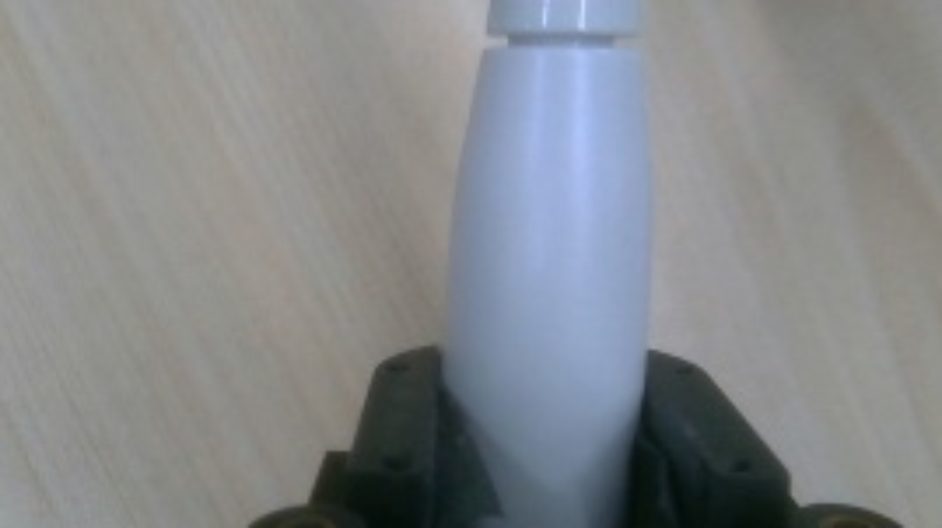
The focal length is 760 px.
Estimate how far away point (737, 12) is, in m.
0.16
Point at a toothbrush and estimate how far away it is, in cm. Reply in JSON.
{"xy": [551, 208], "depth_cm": 8.0}
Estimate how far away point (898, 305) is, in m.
0.16
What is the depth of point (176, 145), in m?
0.15
